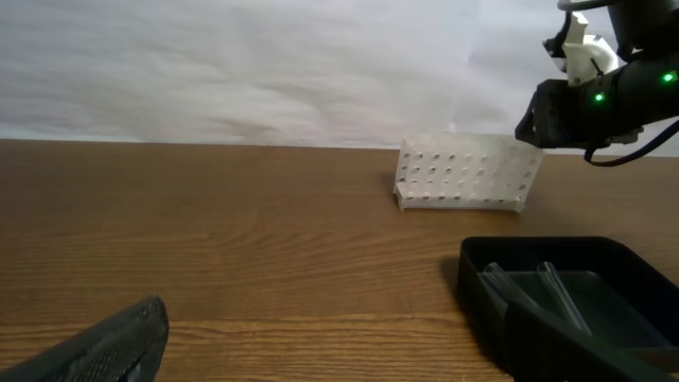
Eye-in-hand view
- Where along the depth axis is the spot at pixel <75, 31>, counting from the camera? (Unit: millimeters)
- 514 mm
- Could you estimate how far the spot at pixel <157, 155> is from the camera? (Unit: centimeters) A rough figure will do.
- 57 cm
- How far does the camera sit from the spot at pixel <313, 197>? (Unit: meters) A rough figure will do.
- 0.49 m
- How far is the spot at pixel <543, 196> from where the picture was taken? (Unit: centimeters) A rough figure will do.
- 53 cm
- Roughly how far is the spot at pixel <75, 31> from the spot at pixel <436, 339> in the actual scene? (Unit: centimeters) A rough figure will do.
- 64 cm
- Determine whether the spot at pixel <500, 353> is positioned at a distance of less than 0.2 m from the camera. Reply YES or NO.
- NO
